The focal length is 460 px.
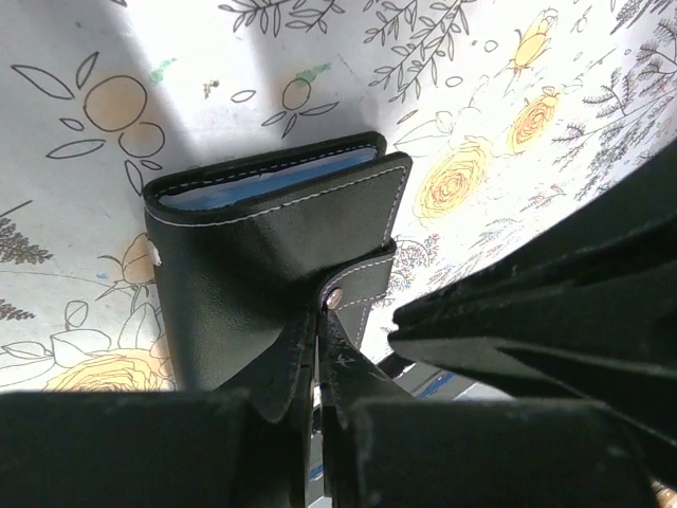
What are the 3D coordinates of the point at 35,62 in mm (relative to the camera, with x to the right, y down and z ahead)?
(-55, -34, 79)

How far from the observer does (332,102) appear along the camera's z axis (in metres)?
0.123

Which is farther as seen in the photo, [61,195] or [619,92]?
[619,92]

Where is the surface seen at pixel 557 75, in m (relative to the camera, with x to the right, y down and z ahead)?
(0.083, -0.068, 0.175)

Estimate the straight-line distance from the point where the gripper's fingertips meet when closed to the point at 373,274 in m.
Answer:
0.025

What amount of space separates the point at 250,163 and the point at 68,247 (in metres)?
0.048

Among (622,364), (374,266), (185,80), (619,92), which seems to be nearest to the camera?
(622,364)

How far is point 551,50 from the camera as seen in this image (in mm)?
163

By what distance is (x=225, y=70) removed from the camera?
3.96 inches

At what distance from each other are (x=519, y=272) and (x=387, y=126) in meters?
0.067

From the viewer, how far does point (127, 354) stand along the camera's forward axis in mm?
140

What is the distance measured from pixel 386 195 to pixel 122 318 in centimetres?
8.6

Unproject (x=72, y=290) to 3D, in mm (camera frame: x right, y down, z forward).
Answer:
(-69, 9, 114)

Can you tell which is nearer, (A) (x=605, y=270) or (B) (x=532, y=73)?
(A) (x=605, y=270)

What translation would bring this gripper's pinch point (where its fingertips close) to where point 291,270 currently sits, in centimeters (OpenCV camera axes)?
(-0.6, -1.6, -1.7)

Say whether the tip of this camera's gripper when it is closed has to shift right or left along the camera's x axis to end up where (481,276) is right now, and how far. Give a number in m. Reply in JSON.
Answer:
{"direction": "right", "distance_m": 0.040}

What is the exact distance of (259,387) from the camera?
0.263 ft

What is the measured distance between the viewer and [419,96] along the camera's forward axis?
14.1 centimetres

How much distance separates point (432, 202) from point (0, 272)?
0.143m

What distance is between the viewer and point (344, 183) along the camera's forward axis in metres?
0.122

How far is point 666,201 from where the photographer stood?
0.231 ft

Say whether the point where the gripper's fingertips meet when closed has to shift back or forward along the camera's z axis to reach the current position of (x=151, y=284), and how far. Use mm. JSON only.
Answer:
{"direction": "back", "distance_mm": 21}

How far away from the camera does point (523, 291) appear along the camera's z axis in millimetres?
91

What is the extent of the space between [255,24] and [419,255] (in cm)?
12.9

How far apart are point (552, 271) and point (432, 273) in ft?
0.449

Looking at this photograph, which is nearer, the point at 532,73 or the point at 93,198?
the point at 93,198

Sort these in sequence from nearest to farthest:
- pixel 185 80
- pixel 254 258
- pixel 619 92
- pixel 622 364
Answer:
pixel 622 364 → pixel 185 80 → pixel 254 258 → pixel 619 92
